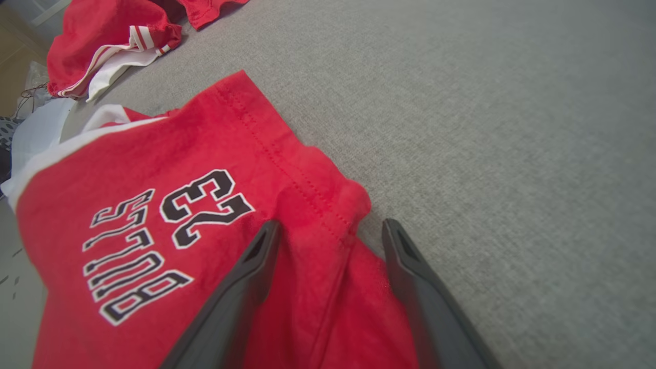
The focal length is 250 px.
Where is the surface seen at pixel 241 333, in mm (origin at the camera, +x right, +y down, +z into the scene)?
(-23, 34, 67)

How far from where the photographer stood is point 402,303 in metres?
0.090

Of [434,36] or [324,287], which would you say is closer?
[324,287]

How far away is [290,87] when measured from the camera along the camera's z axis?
0.563 ft

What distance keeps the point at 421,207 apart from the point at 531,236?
39 millimetres

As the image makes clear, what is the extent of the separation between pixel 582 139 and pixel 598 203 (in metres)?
0.032

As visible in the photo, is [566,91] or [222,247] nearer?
[222,247]

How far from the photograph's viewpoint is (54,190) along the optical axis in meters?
0.110

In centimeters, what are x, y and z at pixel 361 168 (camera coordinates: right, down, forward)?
(1.7, -1.8, 12.4)

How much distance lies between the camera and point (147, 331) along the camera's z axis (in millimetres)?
76

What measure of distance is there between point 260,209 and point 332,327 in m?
0.055

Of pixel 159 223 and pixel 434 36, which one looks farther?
pixel 434 36

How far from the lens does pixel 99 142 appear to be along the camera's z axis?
119mm

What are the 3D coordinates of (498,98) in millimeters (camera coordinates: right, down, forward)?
(86, -54, 124)

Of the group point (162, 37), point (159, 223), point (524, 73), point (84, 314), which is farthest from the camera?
point (162, 37)

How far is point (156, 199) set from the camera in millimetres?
111

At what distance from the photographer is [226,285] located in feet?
0.241

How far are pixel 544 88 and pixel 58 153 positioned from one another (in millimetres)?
239

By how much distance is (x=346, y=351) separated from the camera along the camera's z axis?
87 millimetres

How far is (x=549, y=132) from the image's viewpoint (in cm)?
10.8

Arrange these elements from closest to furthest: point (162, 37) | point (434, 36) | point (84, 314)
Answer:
point (84, 314) → point (434, 36) → point (162, 37)

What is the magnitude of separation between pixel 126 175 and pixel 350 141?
0.361ft

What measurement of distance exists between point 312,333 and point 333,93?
134 millimetres
